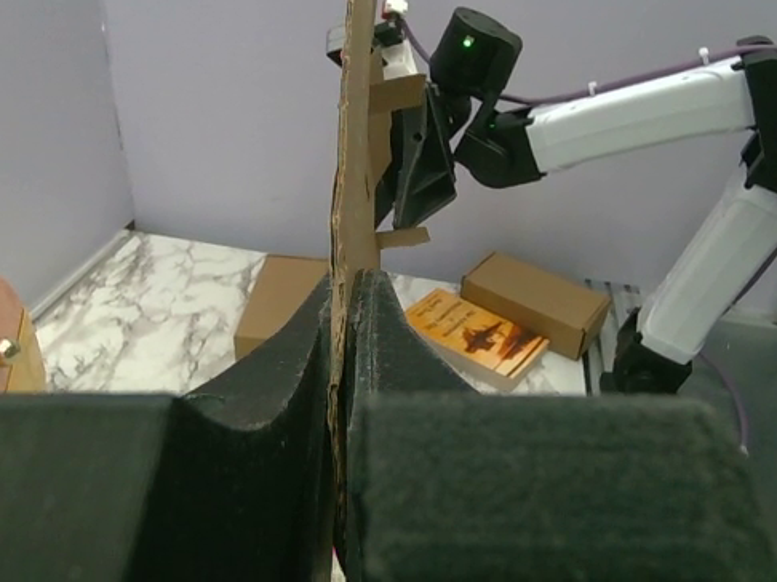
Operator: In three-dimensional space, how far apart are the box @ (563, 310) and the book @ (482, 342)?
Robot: ~118 millimeters
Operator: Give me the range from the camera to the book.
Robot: ~804 millimeters
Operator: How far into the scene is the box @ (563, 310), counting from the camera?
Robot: ~821 millimeters
